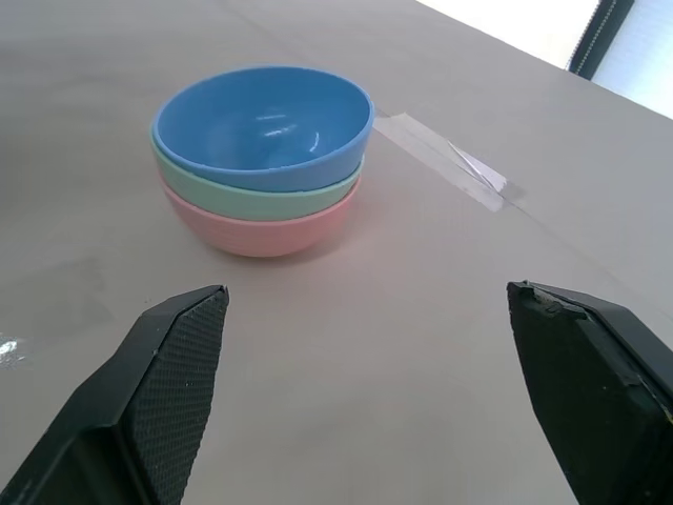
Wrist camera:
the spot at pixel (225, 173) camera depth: 211 mm
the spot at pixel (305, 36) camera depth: 594 mm
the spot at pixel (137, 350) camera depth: 67 mm
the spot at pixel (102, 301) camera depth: 244 mm
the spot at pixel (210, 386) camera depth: 90 mm
